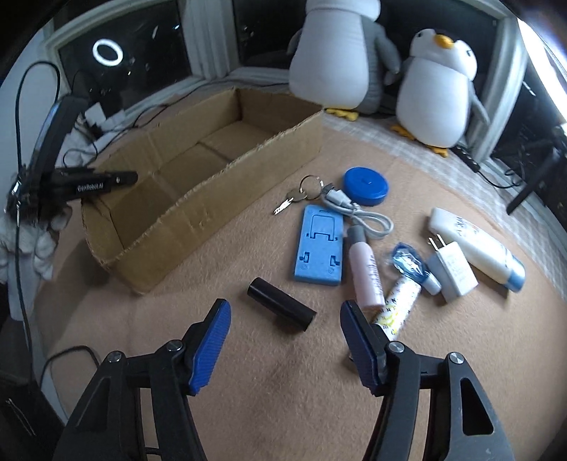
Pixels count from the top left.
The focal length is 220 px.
Question: What's the depth to the box at column 220, row 199?
Answer: 16.8 cm

Question: Does the gap between the lens and the white charger at column 454, row 273 exceed 30 cm?
Answer: No

Question: Tell me if the black tube at column 282, row 309 is nearer to the camera than 10 cm.
Answer: No

Question: Tell me how far into the scene the tan mat at column 284, row 390 sits, measured from the camera.
Answer: 13.0 cm

Question: depth check: the patterned tube at column 397, row 309 vs the surface at column 361, row 143, which is farther
Answer: The surface at column 361, row 143

Question: how far is the patterned tube at column 397, row 309 from the surface at column 298, row 161 in real life
Answer: 17.5 cm

